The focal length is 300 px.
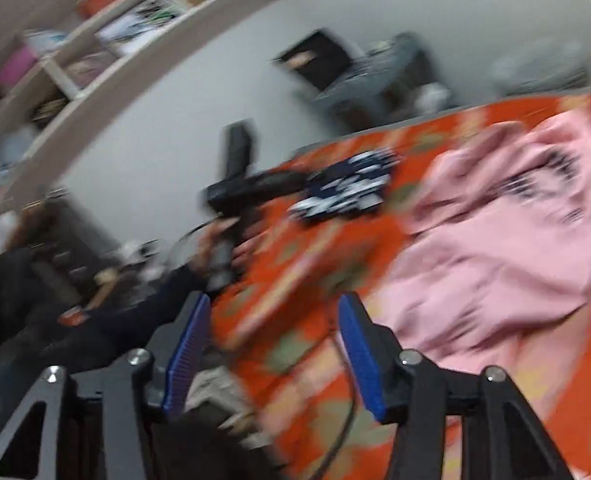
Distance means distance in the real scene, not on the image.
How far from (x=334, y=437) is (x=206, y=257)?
28.5 centimetres

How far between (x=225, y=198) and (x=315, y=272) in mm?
273

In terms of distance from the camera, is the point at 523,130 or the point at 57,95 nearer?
the point at 523,130

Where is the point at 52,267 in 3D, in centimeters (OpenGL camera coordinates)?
(-88.2, -11.6, -83.7)

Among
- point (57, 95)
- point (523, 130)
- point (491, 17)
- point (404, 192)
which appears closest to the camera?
point (523, 130)

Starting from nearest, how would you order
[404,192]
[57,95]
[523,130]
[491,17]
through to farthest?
[523,130] < [404,192] < [491,17] < [57,95]

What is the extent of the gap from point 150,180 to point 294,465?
1247 mm

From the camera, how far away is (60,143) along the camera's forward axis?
0.98 meters

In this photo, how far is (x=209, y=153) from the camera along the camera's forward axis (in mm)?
1309

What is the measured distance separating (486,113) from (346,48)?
1087 mm

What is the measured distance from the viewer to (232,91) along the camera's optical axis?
4.340ft

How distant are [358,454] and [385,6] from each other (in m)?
1.56

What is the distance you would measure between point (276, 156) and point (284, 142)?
3.52 inches

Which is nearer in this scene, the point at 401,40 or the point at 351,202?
the point at 351,202

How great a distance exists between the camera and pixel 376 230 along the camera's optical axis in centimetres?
52.9

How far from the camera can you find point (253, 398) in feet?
1.42

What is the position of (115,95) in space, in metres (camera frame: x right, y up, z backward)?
(-0.803, 0.643, -1.064)

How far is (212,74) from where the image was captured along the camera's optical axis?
1.26 metres

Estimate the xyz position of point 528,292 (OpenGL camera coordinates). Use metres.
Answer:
(0.229, -0.055, -0.226)

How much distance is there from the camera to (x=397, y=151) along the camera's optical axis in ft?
2.18

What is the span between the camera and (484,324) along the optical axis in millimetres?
243

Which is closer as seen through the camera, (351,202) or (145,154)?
(351,202)

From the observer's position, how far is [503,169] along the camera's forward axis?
33.4cm
